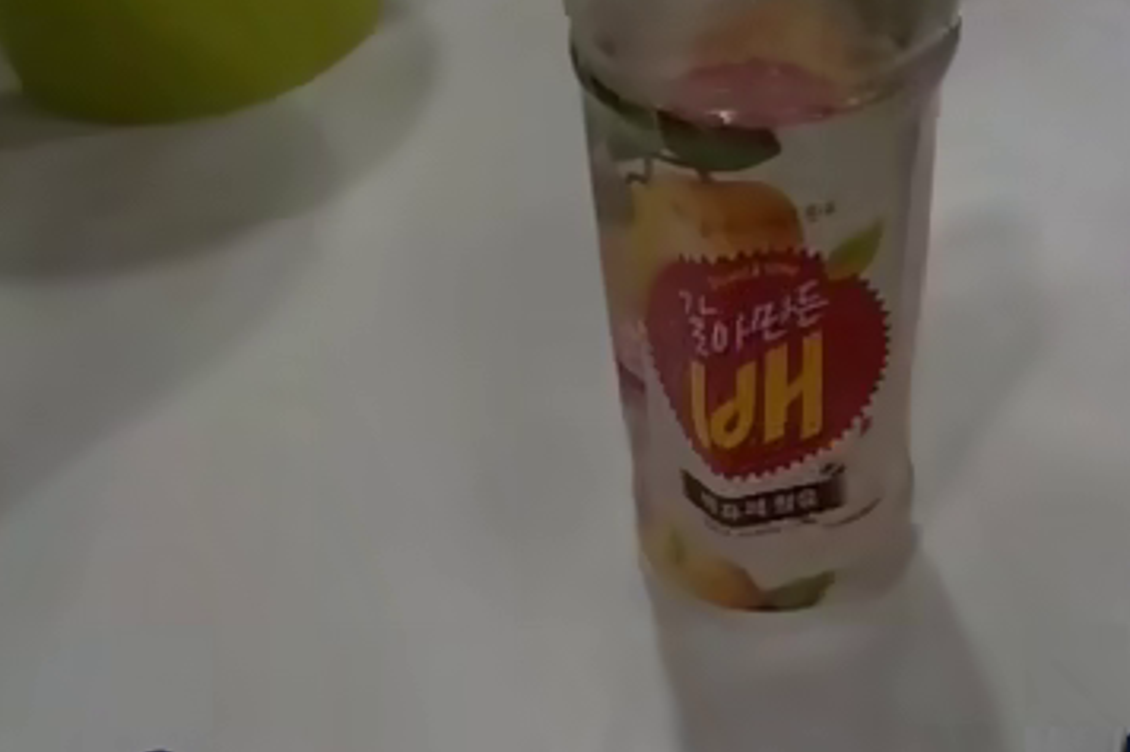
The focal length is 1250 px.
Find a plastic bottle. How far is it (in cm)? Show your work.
Pixel: (763, 23)
Endpoints: (585, 99), (953, 48)
Size in the image = sqrt((953 - 585)**2 + (99 - 48)**2) = 372 px
True size ~ 6.2 cm
Depth = focal length * true size / size in the image = 1250 * 6.2 / 372 = 20.8 cm
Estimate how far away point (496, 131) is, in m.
0.460
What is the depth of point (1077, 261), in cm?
38.4
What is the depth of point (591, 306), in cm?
38.6
